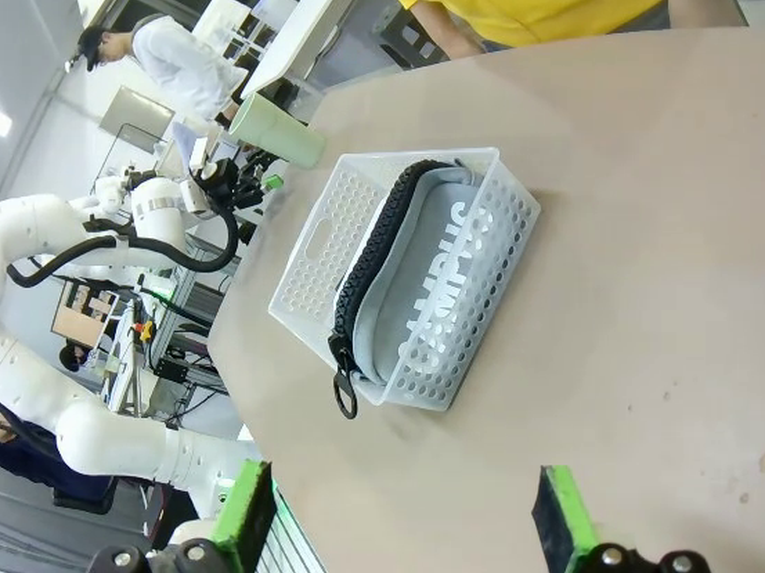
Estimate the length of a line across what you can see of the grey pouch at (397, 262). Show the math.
Real size ≈ 21.5 cm
Edges: (335, 397), (444, 164)
Size in pixels = √((444 − 335)² + (397 − 164)²) = 257 px
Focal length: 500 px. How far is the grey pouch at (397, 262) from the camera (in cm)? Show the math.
Distance = focal length × real size ÷ size in pixels = 500 × 21.5 ÷ 257 = 41.8 cm
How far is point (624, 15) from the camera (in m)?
0.454
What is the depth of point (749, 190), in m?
0.252
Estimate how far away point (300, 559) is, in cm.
51.4
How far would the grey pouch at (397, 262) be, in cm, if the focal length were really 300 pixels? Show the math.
Distance = focal length × real size ÷ size in pixels = 300 × 21.5 ÷ 257 = 25.1 cm
